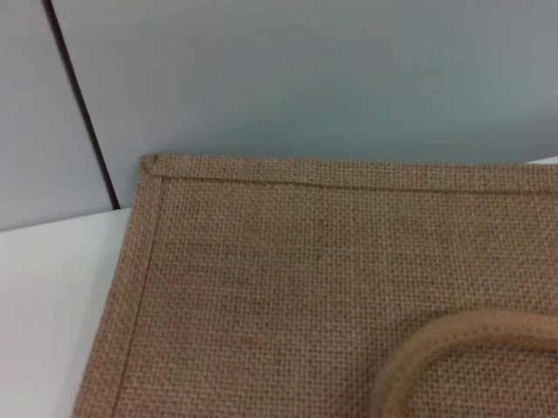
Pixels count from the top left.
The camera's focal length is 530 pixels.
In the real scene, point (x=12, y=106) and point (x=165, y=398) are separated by 0.14 metres, point to point.
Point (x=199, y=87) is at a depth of 0.23 metres.
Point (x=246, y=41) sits 0.22 metres from the camera.
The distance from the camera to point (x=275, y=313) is 0.22 metres.
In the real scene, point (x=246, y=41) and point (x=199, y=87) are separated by 0.03 metres, point to point.
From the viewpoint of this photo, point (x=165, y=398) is 0.20 metres away.
